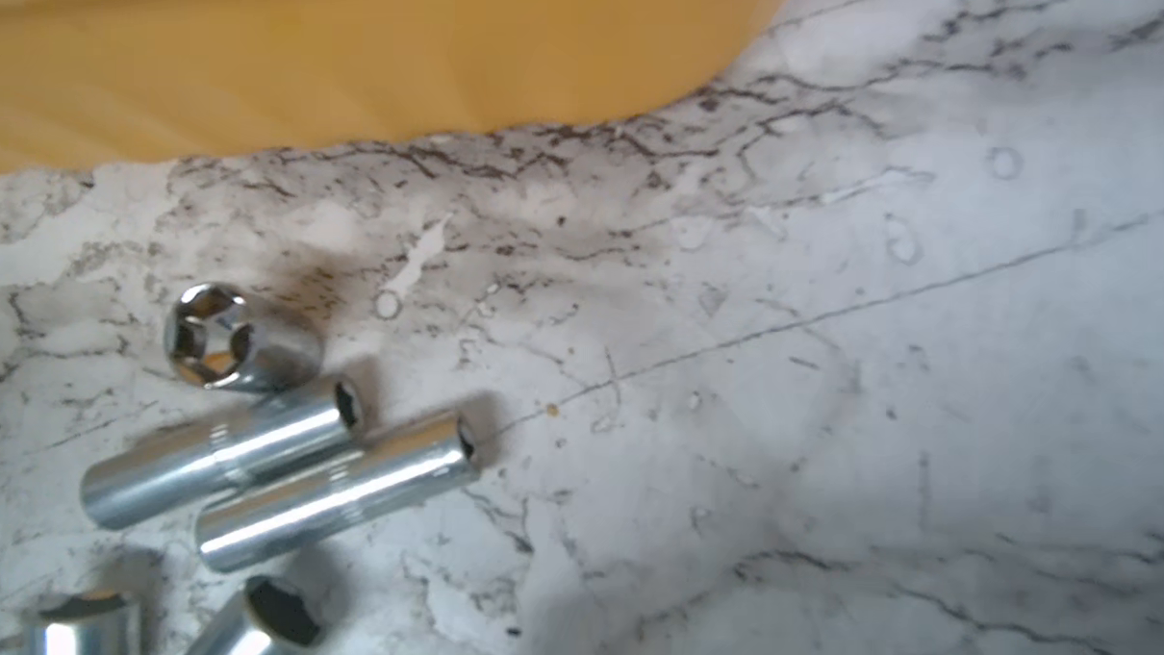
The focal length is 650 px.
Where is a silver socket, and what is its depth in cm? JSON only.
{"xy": [419, 460], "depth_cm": 10.8}
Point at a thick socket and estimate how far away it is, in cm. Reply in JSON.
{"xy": [234, 451], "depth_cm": 11.0}
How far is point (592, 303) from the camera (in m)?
0.12
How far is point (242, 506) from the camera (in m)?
0.11
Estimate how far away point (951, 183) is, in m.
0.11
